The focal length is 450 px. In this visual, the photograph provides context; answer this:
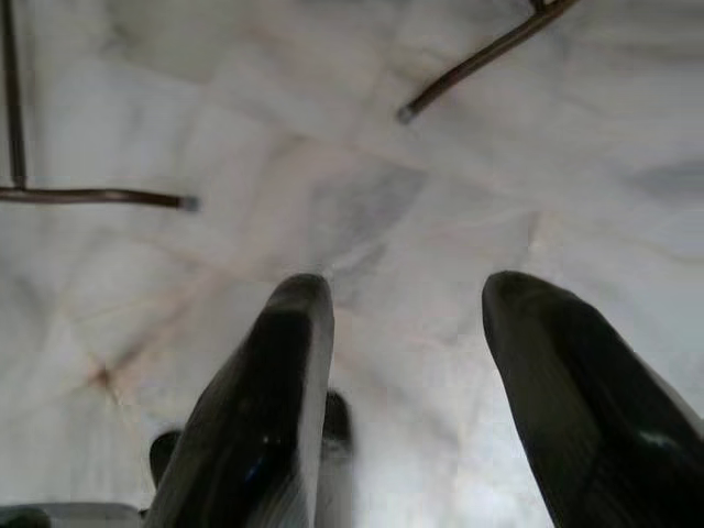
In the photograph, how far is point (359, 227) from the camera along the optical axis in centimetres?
69.4

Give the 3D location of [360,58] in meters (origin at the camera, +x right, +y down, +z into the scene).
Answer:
(0.015, -0.374, 0.815)

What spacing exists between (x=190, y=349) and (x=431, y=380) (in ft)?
1.195

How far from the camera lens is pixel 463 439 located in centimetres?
61.4

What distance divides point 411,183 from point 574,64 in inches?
16.32

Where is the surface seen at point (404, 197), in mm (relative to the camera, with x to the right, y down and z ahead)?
(82, -101, 699)

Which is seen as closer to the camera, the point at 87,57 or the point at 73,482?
the point at 73,482

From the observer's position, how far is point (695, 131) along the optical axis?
80.2 cm

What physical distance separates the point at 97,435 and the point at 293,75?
68.3 cm

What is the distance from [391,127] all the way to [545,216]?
292 millimetres

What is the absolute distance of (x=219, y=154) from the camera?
2.600ft

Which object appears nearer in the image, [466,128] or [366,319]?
[366,319]

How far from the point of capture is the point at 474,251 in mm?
664

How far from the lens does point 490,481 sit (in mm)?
601

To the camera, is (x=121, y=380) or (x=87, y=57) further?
(x=87, y=57)

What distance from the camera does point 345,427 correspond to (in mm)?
634

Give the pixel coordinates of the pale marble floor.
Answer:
[363,131]

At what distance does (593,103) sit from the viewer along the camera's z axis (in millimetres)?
800
